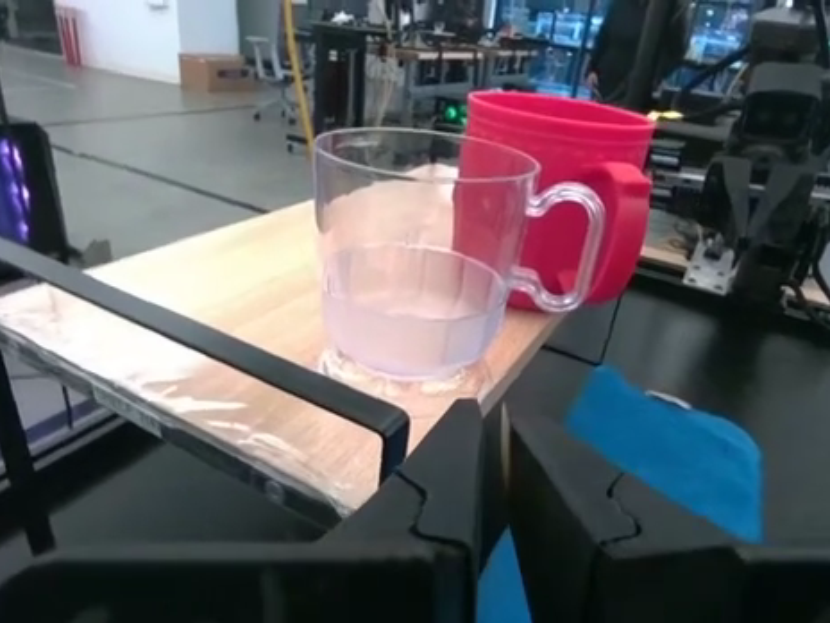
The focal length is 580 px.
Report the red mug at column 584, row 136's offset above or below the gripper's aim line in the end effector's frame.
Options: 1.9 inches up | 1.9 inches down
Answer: 1.9 inches up
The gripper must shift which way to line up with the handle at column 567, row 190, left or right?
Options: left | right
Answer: right
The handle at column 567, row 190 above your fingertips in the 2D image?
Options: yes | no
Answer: yes
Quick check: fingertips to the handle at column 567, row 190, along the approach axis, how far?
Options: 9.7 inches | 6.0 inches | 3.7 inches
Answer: 3.7 inches
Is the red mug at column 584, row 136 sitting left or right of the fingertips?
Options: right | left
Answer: right
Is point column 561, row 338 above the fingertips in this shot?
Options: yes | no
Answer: yes
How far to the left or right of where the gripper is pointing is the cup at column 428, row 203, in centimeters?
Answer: 1.3 centimeters left
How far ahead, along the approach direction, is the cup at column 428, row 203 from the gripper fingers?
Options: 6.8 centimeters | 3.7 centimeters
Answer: 6.8 centimeters
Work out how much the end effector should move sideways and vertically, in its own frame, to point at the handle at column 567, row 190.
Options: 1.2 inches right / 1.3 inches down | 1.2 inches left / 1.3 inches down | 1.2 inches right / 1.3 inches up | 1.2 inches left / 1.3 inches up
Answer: 1.2 inches right / 1.3 inches up
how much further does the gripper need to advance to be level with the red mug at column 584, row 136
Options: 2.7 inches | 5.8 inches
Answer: 5.8 inches
